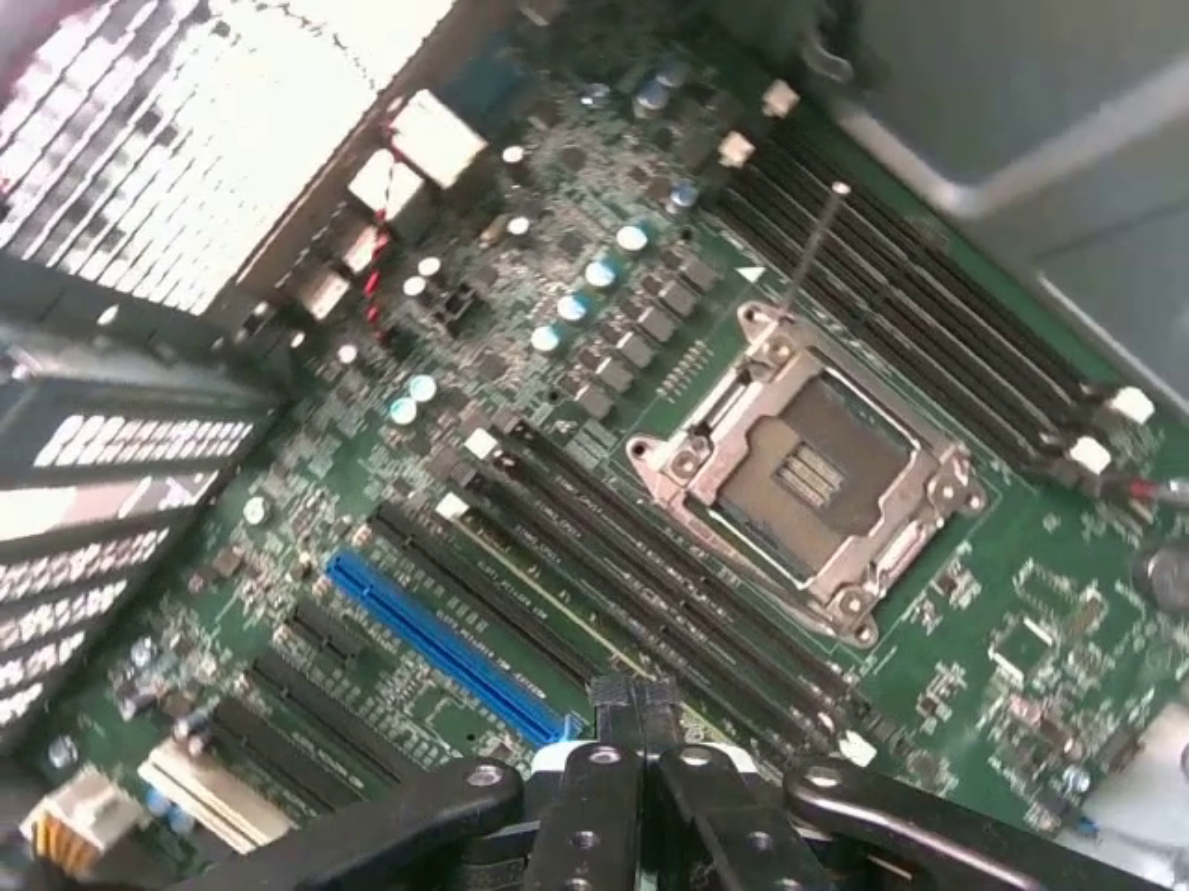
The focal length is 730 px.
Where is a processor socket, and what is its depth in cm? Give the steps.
Pixel: (803, 472)
Edge pixels: (708, 393), (910, 560)
Size in the image = √((910 − 708)² + (560 − 393)²) = 262 px
Real size ≈ 8.4 cm
Distance from the camera = focal length × real size / size in the image = 730 × 8.4 / 262 = 23.4 cm
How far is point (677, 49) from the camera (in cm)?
23.0
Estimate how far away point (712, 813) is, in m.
0.086
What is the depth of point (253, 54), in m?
0.242
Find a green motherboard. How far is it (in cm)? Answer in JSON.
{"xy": [1013, 676], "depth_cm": 23.9}
